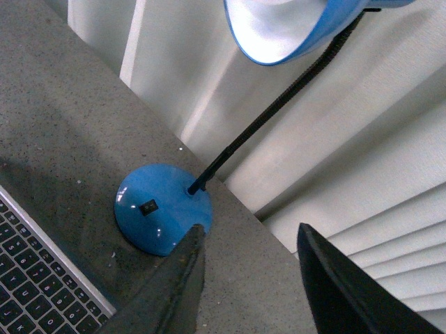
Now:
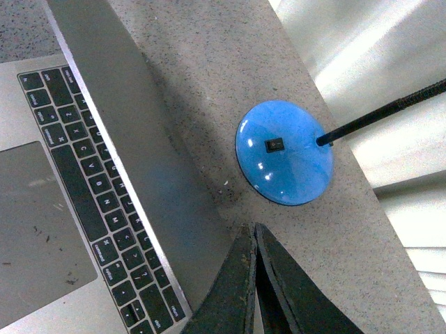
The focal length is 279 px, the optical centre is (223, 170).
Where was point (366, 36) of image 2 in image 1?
[201, 98]
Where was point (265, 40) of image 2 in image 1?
[125, 115]
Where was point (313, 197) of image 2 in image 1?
hidden
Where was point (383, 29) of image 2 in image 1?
[209, 93]
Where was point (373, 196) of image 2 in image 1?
[255, 220]
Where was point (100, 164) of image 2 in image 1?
out of view
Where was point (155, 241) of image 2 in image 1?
moved
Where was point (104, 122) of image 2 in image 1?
moved
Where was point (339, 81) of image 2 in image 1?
[197, 135]
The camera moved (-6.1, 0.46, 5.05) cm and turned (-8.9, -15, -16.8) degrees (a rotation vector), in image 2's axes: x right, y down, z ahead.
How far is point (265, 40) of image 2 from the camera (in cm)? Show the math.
Match in image 1: (125, 115)
Lens distortion: small
Without the rotation = (125, 115) rotated by (8.9, 15, 16.8) degrees = (224, 56)
Parallax in x = 224 - 265 = -41 px
Pixels from centre = 224 - 223 = 1 px
Depth = (focal length · move right - pixels from centre · move ahead) / parallax = (279 · (-6.1) - 1 · 5.05) / (-41) = (-1701.9 - 5.05) / (-41) = -1706.95 / (-41) = 41.6 cm
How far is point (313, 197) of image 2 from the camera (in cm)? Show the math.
Match in image 1: hidden, so can't triangulate
Depth by eye ≈ 34.5 cm
